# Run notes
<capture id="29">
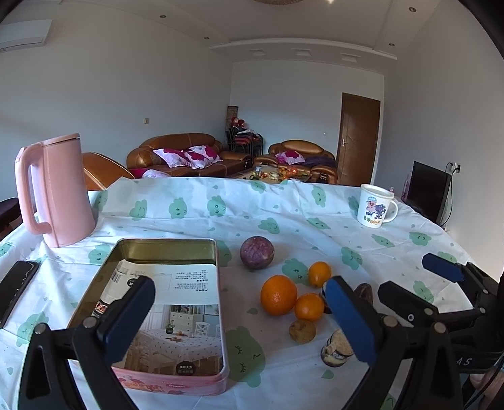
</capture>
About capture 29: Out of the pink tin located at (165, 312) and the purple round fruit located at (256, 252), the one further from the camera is the purple round fruit.
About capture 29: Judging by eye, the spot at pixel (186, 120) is 338.6 cm from the camera.
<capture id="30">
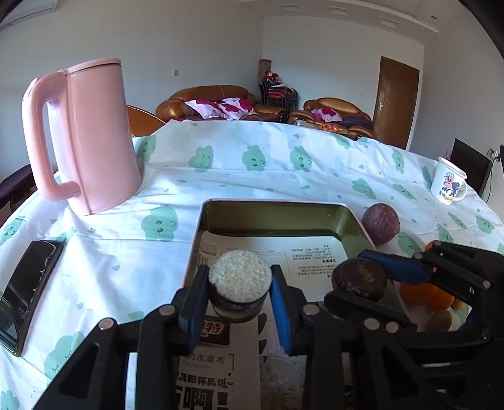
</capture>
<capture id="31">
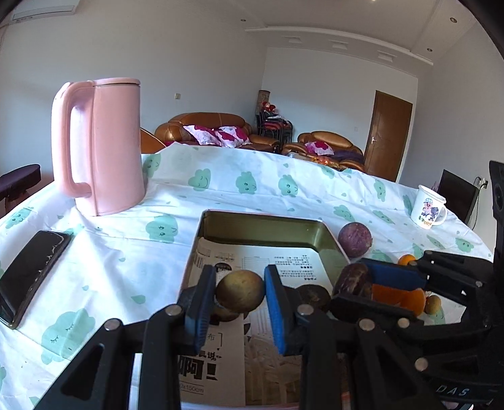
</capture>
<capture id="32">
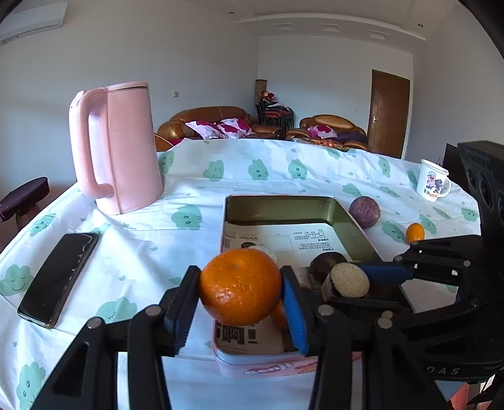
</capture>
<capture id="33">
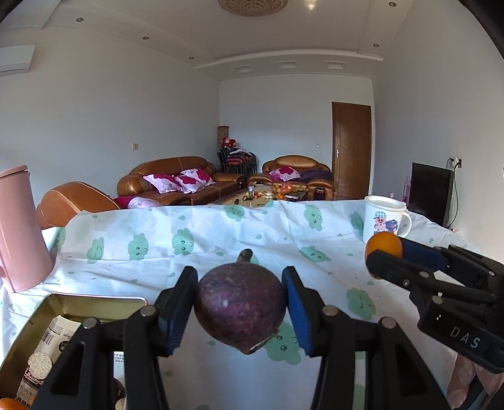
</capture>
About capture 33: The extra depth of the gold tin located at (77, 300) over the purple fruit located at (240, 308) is 6.8 cm.
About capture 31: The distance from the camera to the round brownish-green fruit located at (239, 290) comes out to 10.3 cm.
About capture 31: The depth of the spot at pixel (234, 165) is 44.6 cm.
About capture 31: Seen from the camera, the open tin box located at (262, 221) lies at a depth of 24.7 cm.
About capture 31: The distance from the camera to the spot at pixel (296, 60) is 380.4 cm.
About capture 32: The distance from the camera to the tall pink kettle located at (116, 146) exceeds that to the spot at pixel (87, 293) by 11.0 cm.
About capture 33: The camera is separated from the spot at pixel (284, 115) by 418.2 cm.
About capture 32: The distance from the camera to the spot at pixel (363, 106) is 351.3 cm.
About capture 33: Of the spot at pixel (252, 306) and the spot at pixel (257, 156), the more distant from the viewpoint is the spot at pixel (257, 156).
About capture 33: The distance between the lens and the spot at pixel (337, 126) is 389.6 cm.
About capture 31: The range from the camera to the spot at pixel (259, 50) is 374.3 cm.
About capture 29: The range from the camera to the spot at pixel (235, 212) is 48.9 cm.
